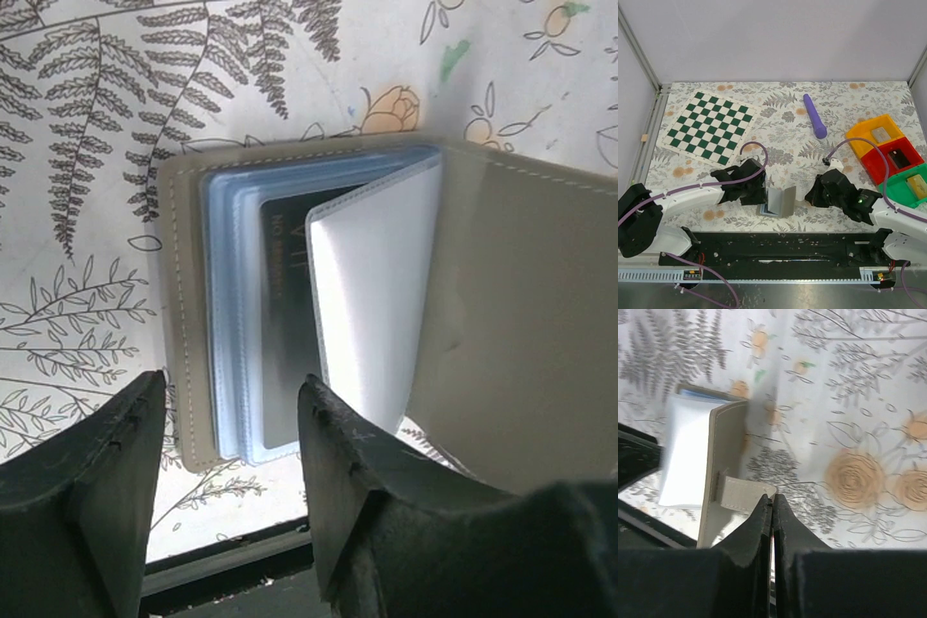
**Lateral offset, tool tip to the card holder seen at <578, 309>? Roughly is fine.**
9 cm right

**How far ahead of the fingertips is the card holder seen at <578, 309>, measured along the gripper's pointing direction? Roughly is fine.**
roughly 1 cm

